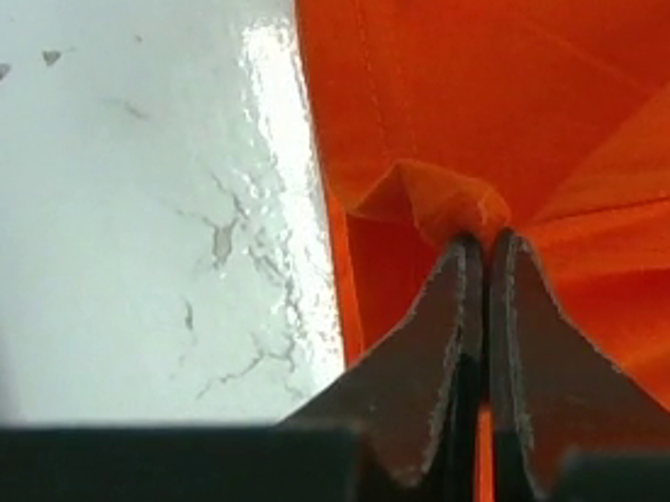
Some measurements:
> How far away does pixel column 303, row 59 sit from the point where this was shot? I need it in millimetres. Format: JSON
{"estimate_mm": 233}
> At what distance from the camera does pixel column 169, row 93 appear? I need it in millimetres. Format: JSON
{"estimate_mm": 240}
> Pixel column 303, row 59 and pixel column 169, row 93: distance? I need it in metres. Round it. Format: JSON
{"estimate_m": 0.03}
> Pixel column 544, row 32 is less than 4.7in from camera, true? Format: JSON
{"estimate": false}
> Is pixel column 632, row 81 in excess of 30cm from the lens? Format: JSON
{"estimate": false}
